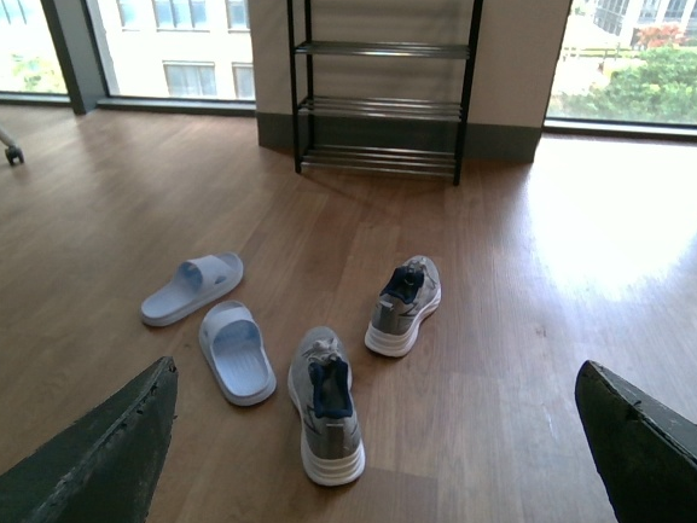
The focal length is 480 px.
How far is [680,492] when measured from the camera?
2.90 inches

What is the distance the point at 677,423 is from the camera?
80 millimetres

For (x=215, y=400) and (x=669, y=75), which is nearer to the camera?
(x=215, y=400)

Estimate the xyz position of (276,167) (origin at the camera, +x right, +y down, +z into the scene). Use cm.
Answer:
(-23.9, -31.0, 158.0)

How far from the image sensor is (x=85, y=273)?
1034 millimetres

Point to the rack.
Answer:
(385,67)

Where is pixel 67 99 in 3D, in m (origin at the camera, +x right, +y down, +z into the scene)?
(-1.294, -0.745, 2.168)

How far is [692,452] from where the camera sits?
0.07m

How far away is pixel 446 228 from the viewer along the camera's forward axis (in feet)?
4.04

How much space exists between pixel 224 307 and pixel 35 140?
4.784ft

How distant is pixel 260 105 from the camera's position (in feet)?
5.46

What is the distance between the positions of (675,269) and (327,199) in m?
0.86

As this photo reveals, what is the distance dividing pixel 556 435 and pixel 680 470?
70.2 cm

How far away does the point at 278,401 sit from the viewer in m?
0.74

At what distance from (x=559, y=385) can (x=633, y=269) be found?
458 mm

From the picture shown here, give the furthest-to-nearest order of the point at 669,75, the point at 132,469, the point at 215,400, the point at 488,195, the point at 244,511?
the point at 669,75, the point at 488,195, the point at 215,400, the point at 244,511, the point at 132,469

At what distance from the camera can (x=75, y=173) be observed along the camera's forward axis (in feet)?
4.98

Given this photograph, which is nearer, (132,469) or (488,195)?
(132,469)
